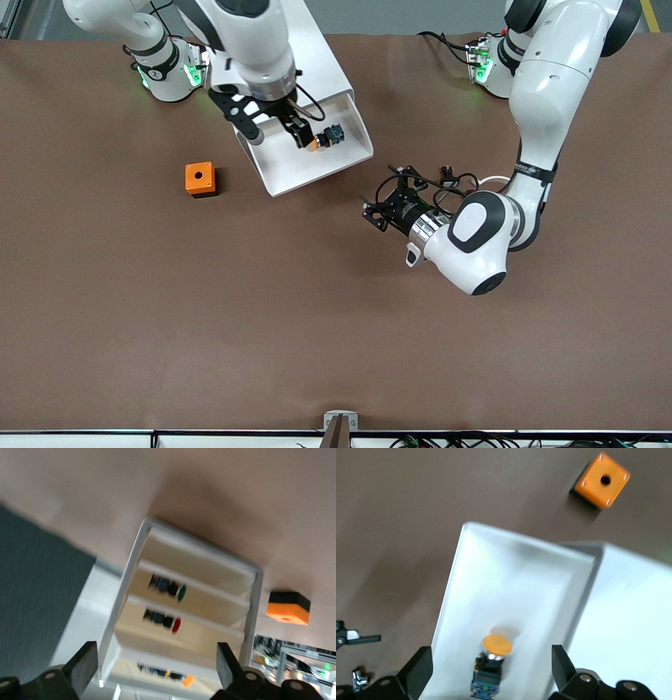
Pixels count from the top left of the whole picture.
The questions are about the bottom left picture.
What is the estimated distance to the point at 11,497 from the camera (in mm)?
512

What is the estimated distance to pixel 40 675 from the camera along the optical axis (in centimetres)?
10.8

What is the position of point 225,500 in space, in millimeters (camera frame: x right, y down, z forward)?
(78, -107, 284)

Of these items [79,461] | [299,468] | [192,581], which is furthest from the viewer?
[192,581]

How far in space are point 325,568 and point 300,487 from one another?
0.21 metres

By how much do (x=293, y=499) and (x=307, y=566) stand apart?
0.608ft

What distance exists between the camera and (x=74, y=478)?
0.35 metres

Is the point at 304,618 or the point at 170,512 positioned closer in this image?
the point at 170,512

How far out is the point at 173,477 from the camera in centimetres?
27.5

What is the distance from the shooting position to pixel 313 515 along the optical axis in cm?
25.9

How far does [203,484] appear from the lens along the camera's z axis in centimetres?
27.0

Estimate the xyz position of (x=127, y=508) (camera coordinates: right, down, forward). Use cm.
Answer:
(-8.0, -12.9, 38.7)

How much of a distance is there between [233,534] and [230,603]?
152 mm

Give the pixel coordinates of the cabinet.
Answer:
(131, 569)

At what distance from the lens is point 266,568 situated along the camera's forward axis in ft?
1.44

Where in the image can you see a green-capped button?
(168, 589)

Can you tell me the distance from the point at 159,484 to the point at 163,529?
3.93 inches

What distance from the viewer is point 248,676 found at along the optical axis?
0.346 feet

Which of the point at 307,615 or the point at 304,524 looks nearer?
the point at 304,524
